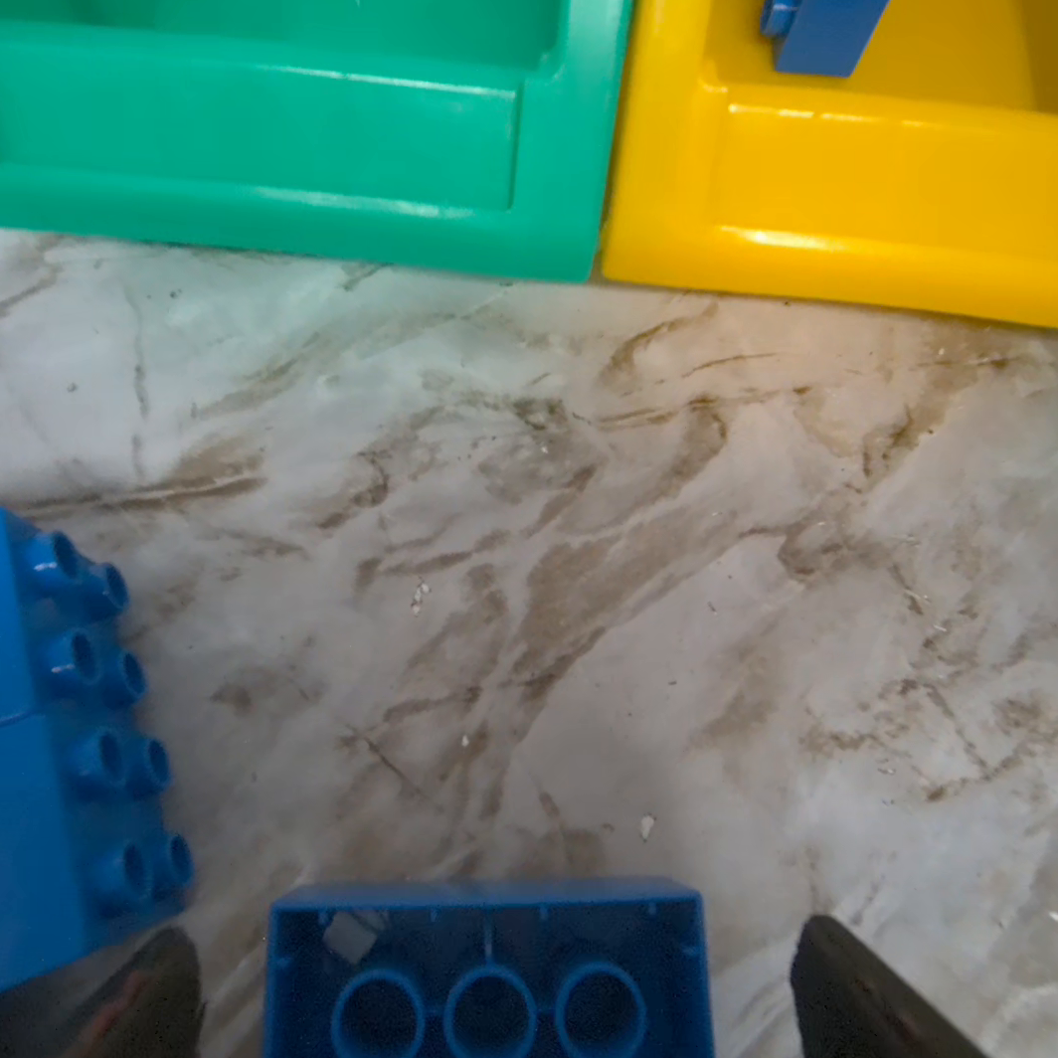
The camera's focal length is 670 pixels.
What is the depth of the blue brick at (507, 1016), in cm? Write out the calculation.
Real size ≈ 6.0 cm
Edges: (265, 1019), (710, 1014)
Size in pixels = √((710 − 265)² + (1019 − 1014)²) = 445 px
Distance = focal length × real size ÷ size in pixels = 670 × 6.0 ÷ 445 = 9.0 cm
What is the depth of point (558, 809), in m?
0.119
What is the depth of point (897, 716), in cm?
12.7
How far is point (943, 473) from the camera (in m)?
0.142
